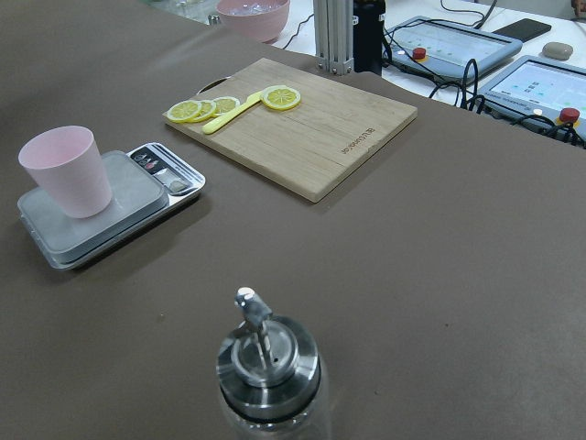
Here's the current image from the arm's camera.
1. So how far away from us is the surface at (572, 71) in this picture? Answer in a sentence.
The surface at (572, 71) sits about 82.8 centimeters away.
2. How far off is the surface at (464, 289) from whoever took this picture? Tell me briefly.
About 41.8 centimeters.
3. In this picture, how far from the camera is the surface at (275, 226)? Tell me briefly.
Looks like 50.5 centimeters.
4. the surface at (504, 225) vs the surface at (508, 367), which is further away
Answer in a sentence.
My answer is the surface at (504, 225).
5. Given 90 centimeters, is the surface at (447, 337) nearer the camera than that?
Yes
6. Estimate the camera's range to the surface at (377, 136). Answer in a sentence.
The depth is 58.7 centimeters.
